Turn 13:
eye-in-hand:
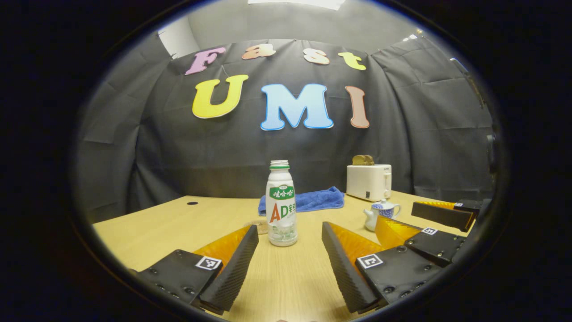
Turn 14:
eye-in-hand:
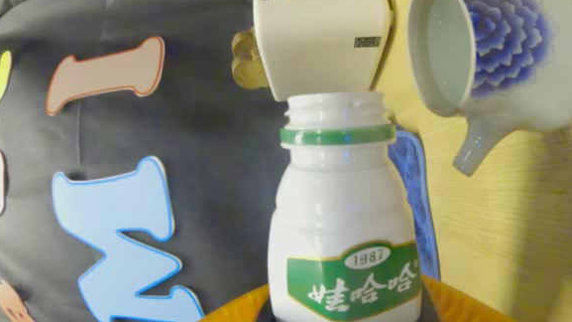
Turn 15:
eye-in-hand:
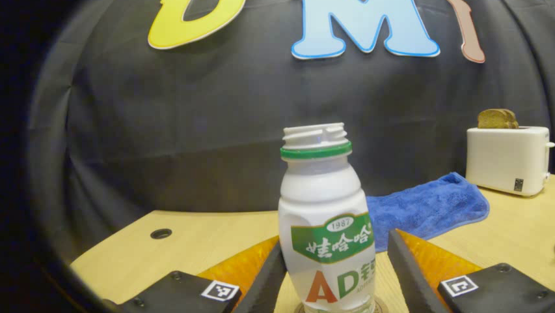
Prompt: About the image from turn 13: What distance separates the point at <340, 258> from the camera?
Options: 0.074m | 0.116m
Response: 0.074m

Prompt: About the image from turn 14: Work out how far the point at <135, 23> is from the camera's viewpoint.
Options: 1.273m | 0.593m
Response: 0.593m

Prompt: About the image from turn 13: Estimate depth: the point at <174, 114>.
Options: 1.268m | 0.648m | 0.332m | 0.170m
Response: 0.648m

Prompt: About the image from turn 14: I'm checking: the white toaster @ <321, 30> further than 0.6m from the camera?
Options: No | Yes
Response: No

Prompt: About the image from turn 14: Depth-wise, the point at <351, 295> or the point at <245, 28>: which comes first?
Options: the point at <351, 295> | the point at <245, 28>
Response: the point at <351, 295>

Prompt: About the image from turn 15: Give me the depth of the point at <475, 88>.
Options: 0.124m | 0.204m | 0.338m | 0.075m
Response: 0.338m

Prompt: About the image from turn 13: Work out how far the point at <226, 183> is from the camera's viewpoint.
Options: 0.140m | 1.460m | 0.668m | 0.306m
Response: 0.668m

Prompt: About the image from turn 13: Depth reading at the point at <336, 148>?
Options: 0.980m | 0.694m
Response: 0.694m

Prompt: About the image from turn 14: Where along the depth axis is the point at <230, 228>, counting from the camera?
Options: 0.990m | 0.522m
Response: 0.522m

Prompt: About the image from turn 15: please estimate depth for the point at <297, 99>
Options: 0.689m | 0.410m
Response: 0.410m

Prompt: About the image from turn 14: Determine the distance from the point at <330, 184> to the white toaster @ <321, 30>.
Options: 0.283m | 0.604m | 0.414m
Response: 0.283m

